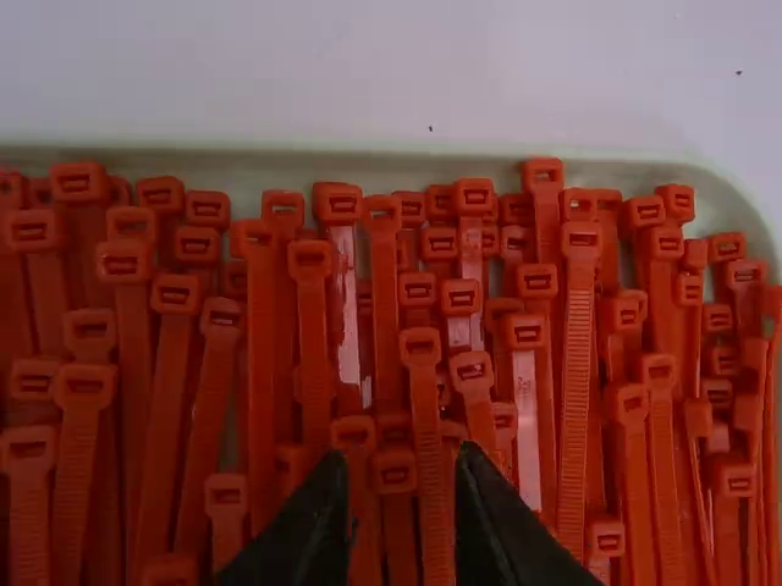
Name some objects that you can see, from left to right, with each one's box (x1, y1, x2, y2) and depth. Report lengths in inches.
- red cable tie: [1, 425, 57, 586]; 3.5 in
- red cable tie: [5, 209, 70, 356]; 3.6 in
- red cable tie: [49, 161, 111, 308]; 3.8 in
- red cable tie: [51, 363, 117, 586]; 3.5 in
- red cable tie: [64, 308, 123, 584]; 3.7 in
- red cable tie: [97, 238, 154, 553]; 3.6 in
- red cable tie: [132, 273, 202, 580]; 3.8 in
- red cable tie: [136, 176, 185, 269]; 4.1 in
- red cable tie: [174, 297, 244, 558]; 3.9 in
- red cable tie: [237, 220, 283, 536]; 4.0 in
- red cable tie: [287, 239, 336, 465]; 4.0 in
- red cable tie: [313, 183, 369, 415]; 4.1 in
- red cable tie: [330, 415, 382, 586]; 4.0 in
- red cable tie: [362, 195, 403, 413]; 4.3 in
- red cable tie: [400, 328, 456, 586]; 4.2 in
- red cable tie: [502, 314, 556, 514]; 4.2 in
- red cable tie: [556, 222, 601, 560]; 4.4 in
- red cable tie: [604, 383, 657, 585]; 4.4 in

